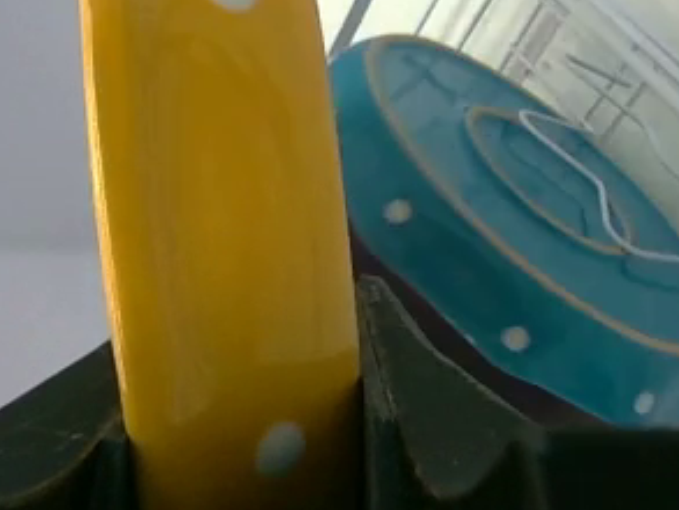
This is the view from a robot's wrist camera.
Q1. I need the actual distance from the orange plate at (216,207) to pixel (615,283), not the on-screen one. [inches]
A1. 9.6 inches or so.

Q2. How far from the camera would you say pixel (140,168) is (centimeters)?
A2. 7.8 centimeters from the camera.

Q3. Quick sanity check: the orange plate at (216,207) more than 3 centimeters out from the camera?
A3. yes

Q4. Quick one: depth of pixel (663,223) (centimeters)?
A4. The camera is 37.9 centimeters from pixel (663,223).

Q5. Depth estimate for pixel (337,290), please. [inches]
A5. I'd say 3.6 inches.

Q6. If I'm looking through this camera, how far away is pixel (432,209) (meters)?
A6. Around 0.275 meters.

